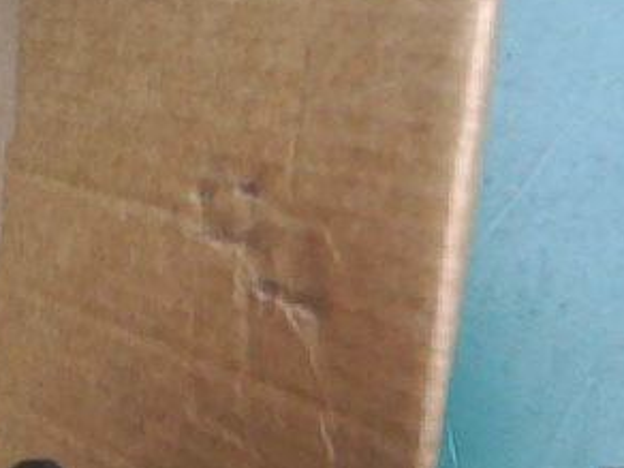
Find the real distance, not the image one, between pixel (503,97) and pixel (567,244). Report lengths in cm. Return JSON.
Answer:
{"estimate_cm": 3.8}
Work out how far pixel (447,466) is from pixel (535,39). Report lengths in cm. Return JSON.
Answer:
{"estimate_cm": 10.3}
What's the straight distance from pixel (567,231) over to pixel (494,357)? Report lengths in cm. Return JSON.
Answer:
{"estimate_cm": 3.4}
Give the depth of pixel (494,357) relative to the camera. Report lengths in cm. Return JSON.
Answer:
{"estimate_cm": 25.0}
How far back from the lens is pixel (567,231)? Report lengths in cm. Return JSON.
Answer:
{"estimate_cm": 25.0}
